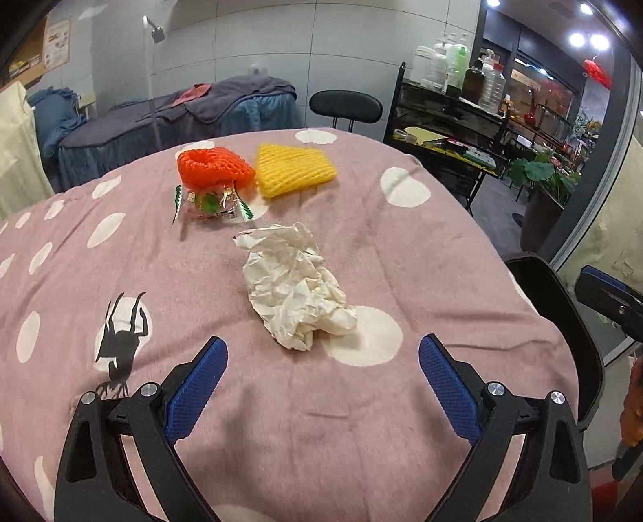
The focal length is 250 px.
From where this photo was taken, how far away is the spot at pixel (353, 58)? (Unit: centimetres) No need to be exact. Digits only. 86
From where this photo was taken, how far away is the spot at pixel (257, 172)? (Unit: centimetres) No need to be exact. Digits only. 24
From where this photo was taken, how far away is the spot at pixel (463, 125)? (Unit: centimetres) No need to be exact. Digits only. 56
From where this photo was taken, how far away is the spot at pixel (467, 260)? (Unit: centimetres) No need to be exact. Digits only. 21
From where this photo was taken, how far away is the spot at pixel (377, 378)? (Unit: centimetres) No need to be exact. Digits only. 14
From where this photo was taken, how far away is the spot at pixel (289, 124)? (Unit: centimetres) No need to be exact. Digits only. 96
